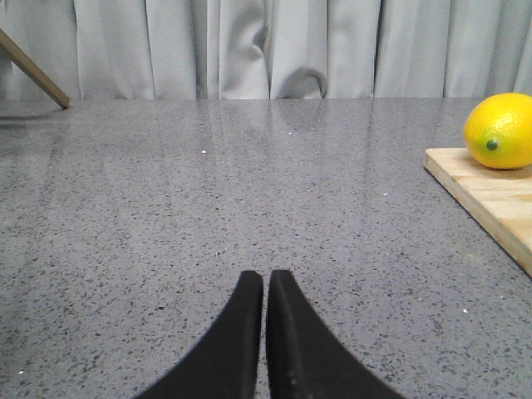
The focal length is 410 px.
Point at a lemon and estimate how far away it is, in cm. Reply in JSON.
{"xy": [499, 130], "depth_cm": 33.2}
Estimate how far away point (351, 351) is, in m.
0.203
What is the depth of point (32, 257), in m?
0.281
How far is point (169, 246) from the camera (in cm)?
29.0
